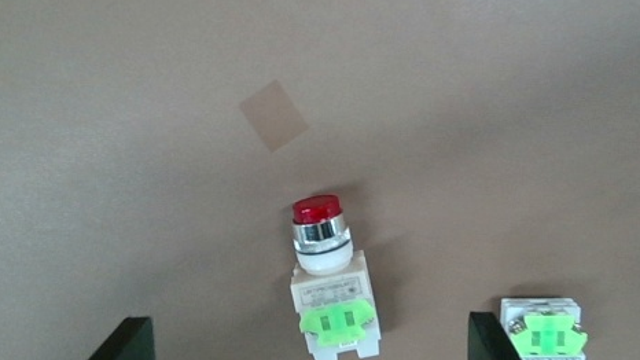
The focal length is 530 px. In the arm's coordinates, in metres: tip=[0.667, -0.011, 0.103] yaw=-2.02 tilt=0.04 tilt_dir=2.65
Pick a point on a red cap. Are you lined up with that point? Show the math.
Red cap: pixel (313, 209)
Spot straight below the gripper: (326, 234)
Gap right in the picture ≈ -0.005 m
Gap up in the picture ≈ 0.011 m
Picture right, in the arm's axes = (cos(yaw), sin(yaw)) = (cos(-2.02), sin(-2.02)) = (-0.434, -0.901)
Picture up, in the arm's axes = (-sin(yaw), cos(yaw)) = (0.901, -0.434)
Move = gap right · picture right + gap up · picture up = -0.005 · (-0.434, -0.901) + 0.011 · (0.901, -0.434) = (0.012, 0.000) m
Target = tip + move = (0.667, -0.011) + (0.012, 0.000) = (0.679, -0.011) m
Distance to move = √(0.012² + 0.000²) = 0.012 m
Lined up (within 0.02 m)? 0.012 < 0.02, so yes
